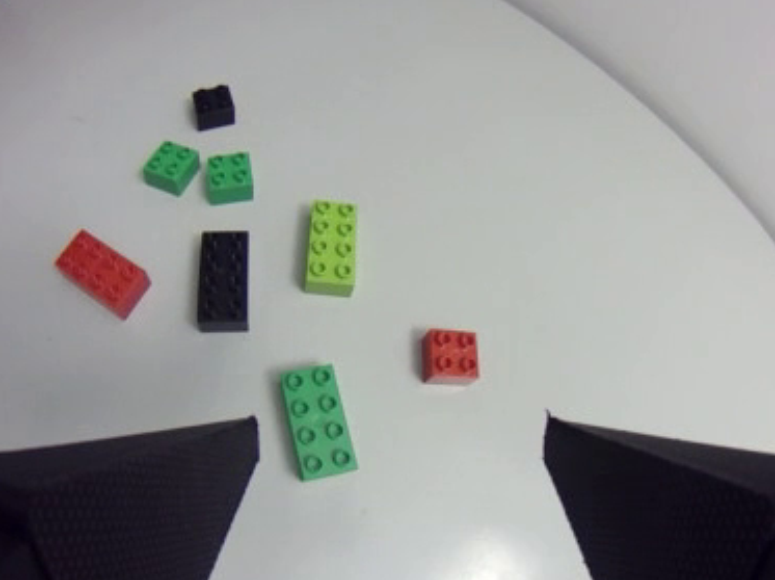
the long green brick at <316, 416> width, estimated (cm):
3.3
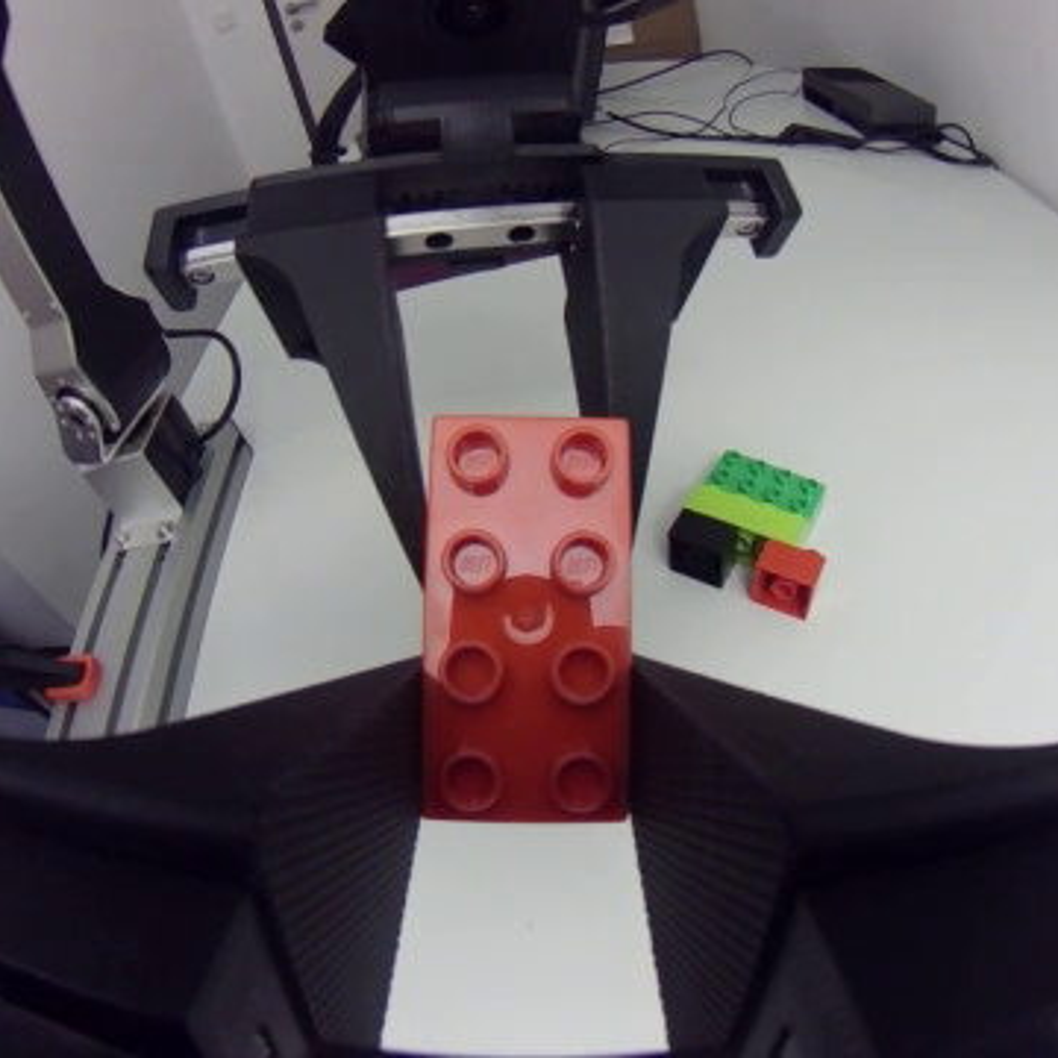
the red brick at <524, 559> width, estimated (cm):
3.0
